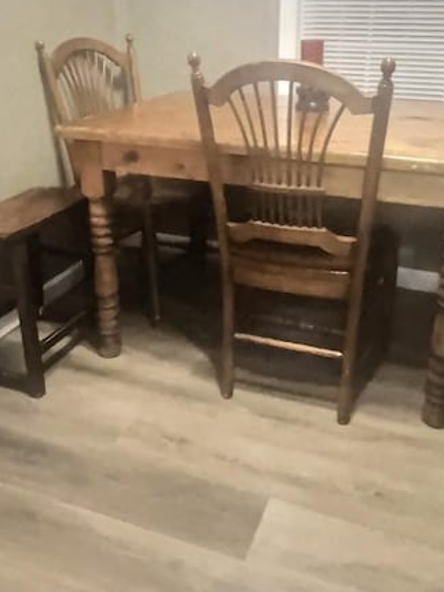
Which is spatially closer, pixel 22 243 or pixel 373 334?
pixel 22 243

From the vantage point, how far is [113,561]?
1532mm

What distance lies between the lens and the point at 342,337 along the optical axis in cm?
217

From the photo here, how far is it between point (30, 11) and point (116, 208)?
30.8 inches

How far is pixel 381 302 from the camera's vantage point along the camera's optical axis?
222cm

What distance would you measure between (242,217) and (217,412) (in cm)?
61

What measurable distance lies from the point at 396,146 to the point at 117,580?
48.3 inches

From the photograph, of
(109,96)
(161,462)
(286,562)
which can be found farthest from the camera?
(109,96)

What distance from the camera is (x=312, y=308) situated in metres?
2.48

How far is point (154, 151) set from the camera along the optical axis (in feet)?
6.00

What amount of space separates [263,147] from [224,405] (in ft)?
2.71

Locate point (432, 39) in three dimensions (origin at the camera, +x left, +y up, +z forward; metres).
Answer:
(-0.83, 1.01, 2.39)

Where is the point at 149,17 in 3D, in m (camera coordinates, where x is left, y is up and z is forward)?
(0.33, 1.25, 2.71)

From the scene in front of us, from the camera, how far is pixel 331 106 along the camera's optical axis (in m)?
2.24

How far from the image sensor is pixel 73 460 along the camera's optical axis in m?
1.82

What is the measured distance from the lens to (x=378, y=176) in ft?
5.14

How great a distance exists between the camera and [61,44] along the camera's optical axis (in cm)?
229

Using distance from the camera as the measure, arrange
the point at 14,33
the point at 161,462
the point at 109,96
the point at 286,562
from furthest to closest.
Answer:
the point at 109,96 → the point at 14,33 → the point at 161,462 → the point at 286,562

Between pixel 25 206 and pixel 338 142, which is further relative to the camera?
pixel 25 206

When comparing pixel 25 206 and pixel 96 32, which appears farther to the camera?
pixel 96 32

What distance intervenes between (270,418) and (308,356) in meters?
0.36

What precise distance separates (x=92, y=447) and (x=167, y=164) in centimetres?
82

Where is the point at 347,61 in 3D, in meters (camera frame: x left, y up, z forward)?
(-0.52, 0.98, 2.55)
